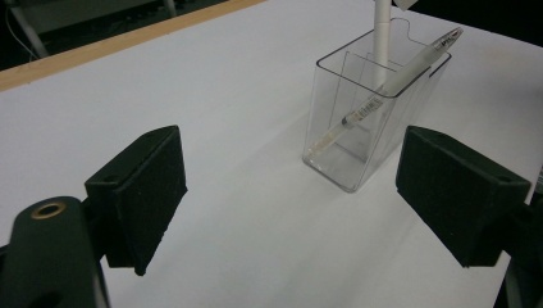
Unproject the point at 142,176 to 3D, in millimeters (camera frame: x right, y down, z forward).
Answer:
(-34, 6, 73)

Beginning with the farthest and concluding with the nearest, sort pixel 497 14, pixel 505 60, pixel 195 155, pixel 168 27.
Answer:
pixel 497 14
pixel 168 27
pixel 505 60
pixel 195 155

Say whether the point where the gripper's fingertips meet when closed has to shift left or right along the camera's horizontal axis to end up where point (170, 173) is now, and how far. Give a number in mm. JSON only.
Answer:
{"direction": "left", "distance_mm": 37}

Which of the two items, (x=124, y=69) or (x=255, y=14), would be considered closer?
(x=124, y=69)

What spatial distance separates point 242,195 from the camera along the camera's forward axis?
23.9 cm

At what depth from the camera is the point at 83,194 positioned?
0.771 feet

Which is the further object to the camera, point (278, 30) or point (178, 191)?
point (278, 30)

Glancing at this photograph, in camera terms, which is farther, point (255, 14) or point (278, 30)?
point (255, 14)

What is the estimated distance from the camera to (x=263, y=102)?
334 millimetres

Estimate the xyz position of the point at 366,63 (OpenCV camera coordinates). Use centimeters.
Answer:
(7.4, -7.0, 21.6)

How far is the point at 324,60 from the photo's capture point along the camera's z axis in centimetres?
20.3

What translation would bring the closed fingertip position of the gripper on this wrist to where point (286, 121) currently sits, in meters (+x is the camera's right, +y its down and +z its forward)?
(0.012, -0.032, 0.202)

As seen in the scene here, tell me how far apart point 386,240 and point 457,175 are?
15.2 centimetres

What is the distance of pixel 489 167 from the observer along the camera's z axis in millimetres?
74

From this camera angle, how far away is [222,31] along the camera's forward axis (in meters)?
0.47

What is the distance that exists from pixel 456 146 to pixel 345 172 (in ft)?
0.49

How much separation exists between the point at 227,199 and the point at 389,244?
0.439 ft

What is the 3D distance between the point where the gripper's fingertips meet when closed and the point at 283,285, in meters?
0.12

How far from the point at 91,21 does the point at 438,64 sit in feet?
6.30

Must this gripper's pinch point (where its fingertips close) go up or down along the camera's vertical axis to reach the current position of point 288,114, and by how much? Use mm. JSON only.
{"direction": "up", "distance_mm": 40}

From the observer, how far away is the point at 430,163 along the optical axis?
0.09 meters

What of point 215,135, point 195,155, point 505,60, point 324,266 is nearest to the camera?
point 324,266

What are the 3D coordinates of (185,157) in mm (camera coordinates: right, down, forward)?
(-84, 3, 269)

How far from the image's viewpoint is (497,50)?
43.8cm

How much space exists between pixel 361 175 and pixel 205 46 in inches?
12.82

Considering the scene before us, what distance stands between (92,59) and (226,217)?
36.5 cm

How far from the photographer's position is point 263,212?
9.00 inches
